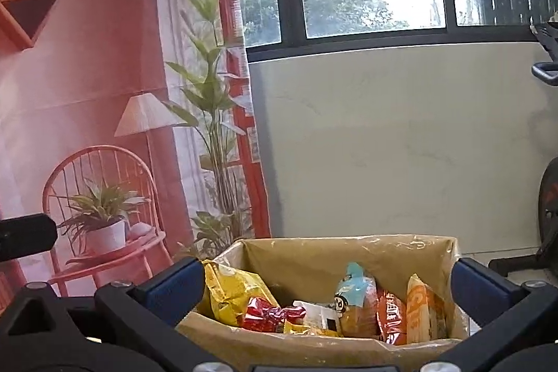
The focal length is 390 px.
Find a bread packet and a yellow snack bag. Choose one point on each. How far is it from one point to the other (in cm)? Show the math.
Bread packet: pixel (356, 297), depth ≈ 39.2 cm
Yellow snack bag: pixel (231, 286), depth ≈ 40.5 cm
Offset in the image plane ≈ 13.6 cm
Depth offset = 40.5 − 39.2 = 1.3 cm
Straight-line distance = √(offset in the image plane² + depth offset²) = √(13.6² + 1.3²) = 13.7 cm
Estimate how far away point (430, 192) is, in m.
1.697
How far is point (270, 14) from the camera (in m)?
1.778
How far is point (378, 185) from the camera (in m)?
1.734
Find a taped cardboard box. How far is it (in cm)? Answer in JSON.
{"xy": [307, 269], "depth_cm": 49.8}
